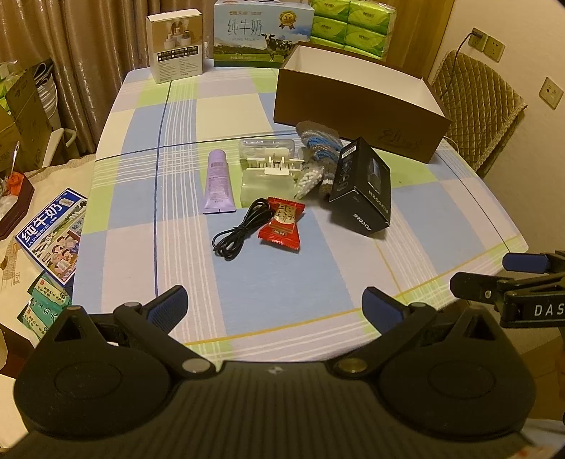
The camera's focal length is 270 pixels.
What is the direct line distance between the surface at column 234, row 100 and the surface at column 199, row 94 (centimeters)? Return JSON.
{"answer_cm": 9.3}
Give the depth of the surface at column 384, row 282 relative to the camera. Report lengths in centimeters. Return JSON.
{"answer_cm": 31.4}
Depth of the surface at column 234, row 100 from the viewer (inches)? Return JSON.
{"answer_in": 21.2}
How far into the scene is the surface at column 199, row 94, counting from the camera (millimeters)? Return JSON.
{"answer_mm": 547}
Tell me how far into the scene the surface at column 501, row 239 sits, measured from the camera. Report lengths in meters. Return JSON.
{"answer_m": 0.387}
